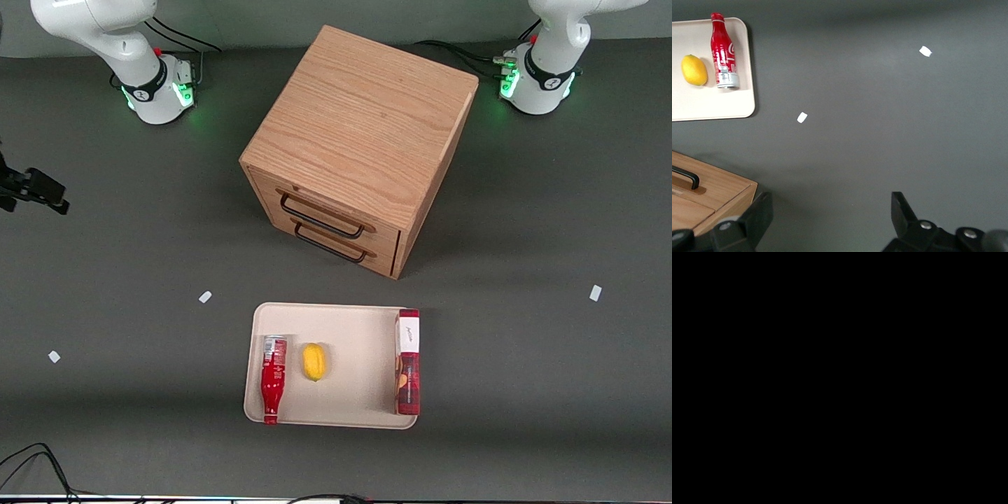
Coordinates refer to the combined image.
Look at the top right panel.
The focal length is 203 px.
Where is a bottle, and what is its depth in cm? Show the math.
Location: (723, 51)
Edges: (716, 13), (729, 88)
Size in the image = √((729 − 716)² + (88 − 13)²) = 76 px
Physical size ≈ 18.9 cm
Depth = focal length × physical size ÷ size in the image = 203 × 18.9 ÷ 76 = 50.5 cm
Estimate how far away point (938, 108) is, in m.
0.551
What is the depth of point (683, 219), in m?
0.386
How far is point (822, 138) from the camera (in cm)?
57.4
